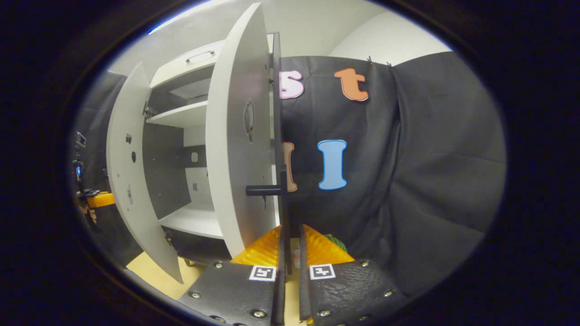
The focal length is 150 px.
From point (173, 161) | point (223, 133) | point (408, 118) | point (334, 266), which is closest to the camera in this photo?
point (334, 266)

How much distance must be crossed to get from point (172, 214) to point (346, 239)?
104.0 cm

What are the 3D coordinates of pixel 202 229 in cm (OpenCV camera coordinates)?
(-33.0, 26.4, 42.2)

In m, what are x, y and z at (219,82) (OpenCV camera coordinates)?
(-0.053, -0.071, 0.082)

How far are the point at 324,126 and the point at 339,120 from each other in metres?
0.093

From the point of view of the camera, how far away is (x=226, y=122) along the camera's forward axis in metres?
0.088

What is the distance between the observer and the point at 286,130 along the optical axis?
0.701 metres

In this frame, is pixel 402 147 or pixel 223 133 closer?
pixel 223 133

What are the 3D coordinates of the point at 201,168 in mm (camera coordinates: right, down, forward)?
(-430, 11, 606)

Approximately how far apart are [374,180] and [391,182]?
140 millimetres

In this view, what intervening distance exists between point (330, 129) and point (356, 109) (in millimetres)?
208

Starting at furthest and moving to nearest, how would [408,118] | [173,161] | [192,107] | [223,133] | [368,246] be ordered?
[368,246]
[408,118]
[173,161]
[192,107]
[223,133]

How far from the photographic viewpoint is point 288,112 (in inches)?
26.91

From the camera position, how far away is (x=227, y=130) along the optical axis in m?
0.090

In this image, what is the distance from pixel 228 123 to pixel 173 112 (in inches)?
16.58

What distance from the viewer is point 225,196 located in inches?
3.70

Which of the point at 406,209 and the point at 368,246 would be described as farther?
the point at 368,246

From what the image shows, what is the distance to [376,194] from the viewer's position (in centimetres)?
76.4

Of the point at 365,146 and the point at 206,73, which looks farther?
the point at 365,146

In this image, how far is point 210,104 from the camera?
0.273 feet

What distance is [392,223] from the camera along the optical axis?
2.366 ft

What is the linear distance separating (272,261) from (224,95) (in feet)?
0.441

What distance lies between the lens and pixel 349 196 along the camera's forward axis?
0.767 metres
